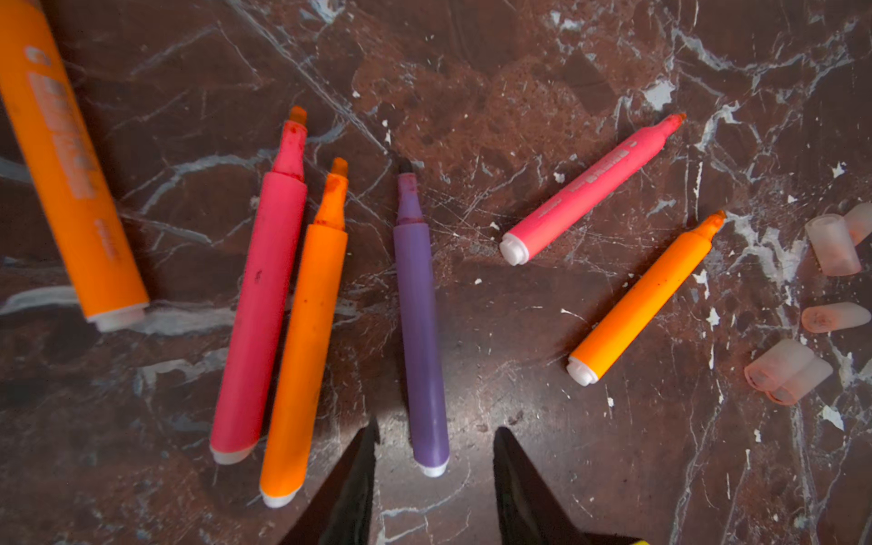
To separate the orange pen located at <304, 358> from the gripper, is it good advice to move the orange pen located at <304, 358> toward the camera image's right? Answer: No.
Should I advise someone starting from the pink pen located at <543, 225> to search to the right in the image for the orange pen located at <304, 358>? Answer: No.
